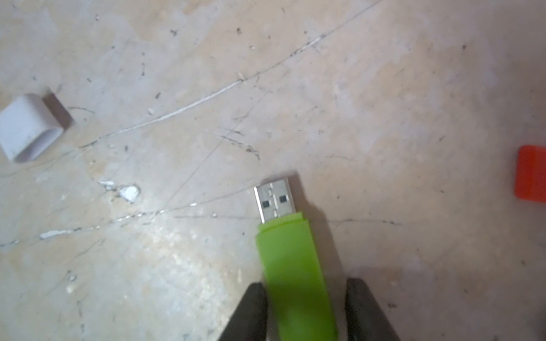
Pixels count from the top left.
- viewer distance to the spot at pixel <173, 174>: 11.0 cm.
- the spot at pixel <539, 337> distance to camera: 9.2 cm.
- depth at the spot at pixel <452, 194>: 9.5 cm.
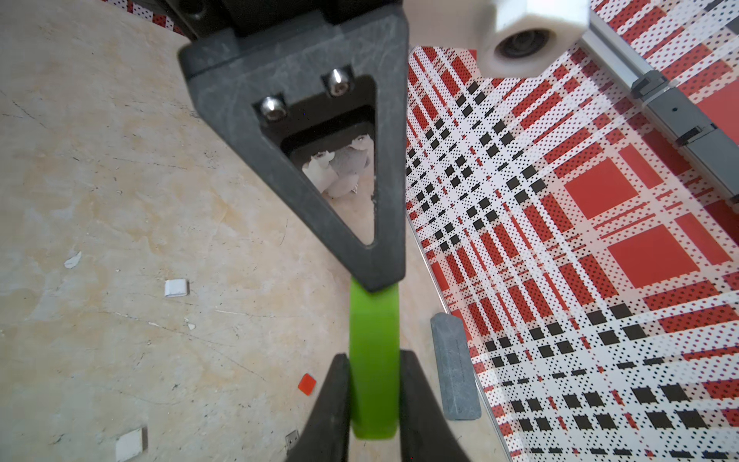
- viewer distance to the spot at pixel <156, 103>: 38.1 cm.
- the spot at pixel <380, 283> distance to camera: 8.9 cm.
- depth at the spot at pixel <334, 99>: 8.3 cm.
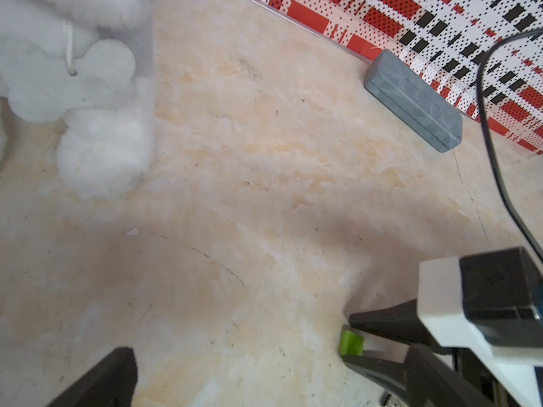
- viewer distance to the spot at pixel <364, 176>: 33.1 cm.
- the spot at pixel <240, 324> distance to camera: 20.3 cm.
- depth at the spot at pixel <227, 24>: 32.7 cm.
